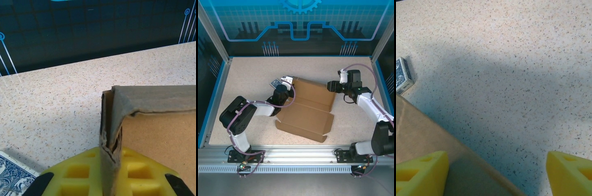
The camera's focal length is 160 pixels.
Is the paper box at [180, 139] on the gripper's line, within 4.1 cm? no
With depth held fixed, what translation aligns the gripper with the card pack at [0, 179] in centimeters? Digits only. Count right and down as positive. (-12.6, +9.5)
How much more must the gripper move forward for its fingers to be level with the paper box at [180, 139] in centimeters? Digits only. 3.4
